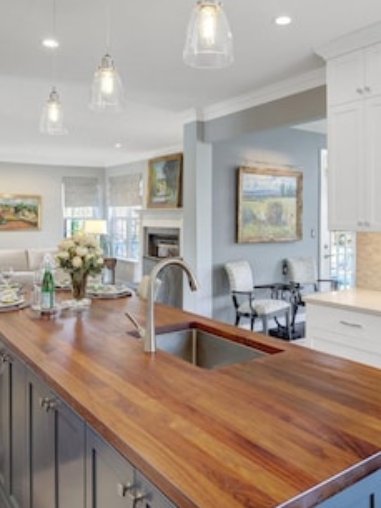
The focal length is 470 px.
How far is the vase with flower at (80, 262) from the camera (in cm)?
277.3
